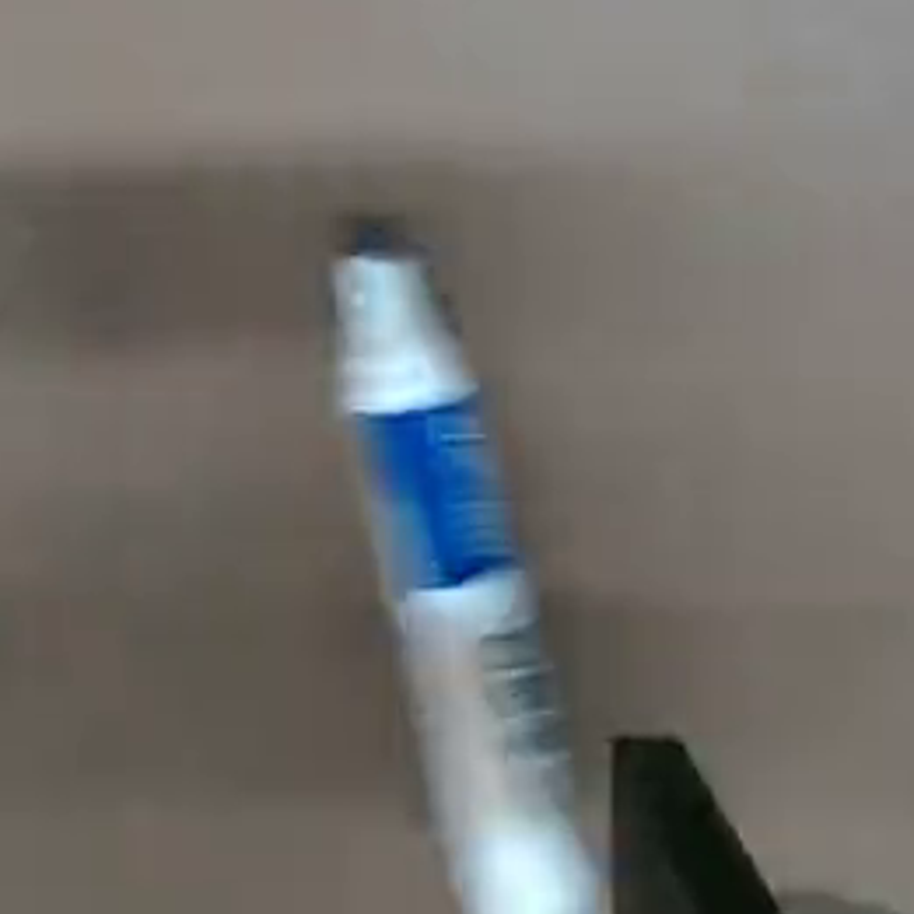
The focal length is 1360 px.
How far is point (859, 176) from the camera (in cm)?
20.4
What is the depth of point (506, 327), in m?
0.213
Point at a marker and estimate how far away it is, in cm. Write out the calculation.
Position in the image: (467, 635)
Edge pixels: (401, 656), (537, 623)
Size in pixels = sqrt((537 - 401)**2 + (656 - 623)**2) = 140 px
Real size ~ 2.3 cm
Depth = focal length * real size / size in pixels = 1360 * 2.3 / 140 = 22.3 cm
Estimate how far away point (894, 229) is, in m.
0.204
